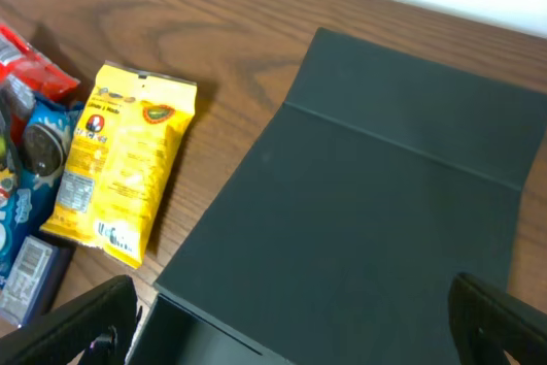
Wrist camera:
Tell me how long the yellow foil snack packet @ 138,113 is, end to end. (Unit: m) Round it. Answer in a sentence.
The overall length of the yellow foil snack packet @ 138,113 works out to 0.17 meters.
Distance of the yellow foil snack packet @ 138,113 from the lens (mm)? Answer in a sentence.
The camera is separated from the yellow foil snack packet @ 138,113 by 298 millimeters.
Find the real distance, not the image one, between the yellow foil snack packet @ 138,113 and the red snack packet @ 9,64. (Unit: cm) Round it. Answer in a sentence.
Between the yellow foil snack packet @ 138,113 and the red snack packet @ 9,64, the distance is 15 centimeters.
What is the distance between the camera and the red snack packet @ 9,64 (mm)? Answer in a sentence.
Seen from the camera, the red snack packet @ 9,64 lies at a depth of 325 millimeters.
